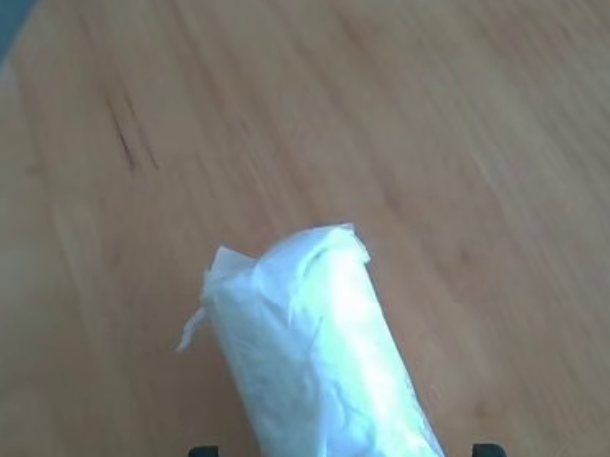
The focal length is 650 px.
Compared with point (76, 166), is point (428, 297) farther from the camera?
Answer: no
What's the camera depth reading for point (50, 212) in millimeters? Use a full sentence.
Answer: Point (50, 212) sits 247 mm from the camera.
Pick the farther one: point (561, 208) or point (341, 69). Use a full sentence.
Answer: In terms of distance to the camera, between point (561, 208) and point (341, 69) the larger belongs to point (341, 69).
Give the depth of point (514, 348) relative to the camera. Answer in millimeters. Use a full sentence.
Answer: Point (514, 348) is at a depth of 204 mm.
Point (561, 208) from point (428, 297), distance in millimeters? Use a full sentence.
Answer: The real-world distance between point (561, 208) and point (428, 297) is approximately 57 mm.
